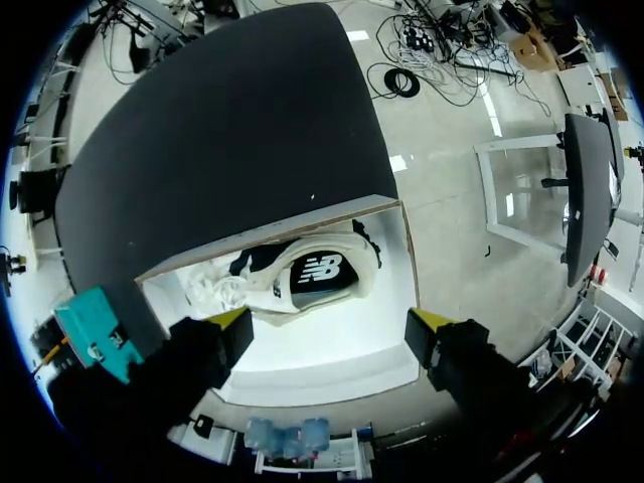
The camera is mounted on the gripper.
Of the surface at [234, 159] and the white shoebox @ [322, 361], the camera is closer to the surface at [234, 159].
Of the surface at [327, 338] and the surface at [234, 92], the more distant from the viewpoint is the surface at [327, 338].
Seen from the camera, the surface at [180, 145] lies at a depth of 0.27 m.
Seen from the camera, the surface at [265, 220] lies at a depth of 0.30 m.
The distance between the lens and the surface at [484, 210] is 1.09 m.
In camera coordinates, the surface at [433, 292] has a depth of 1.21 m.
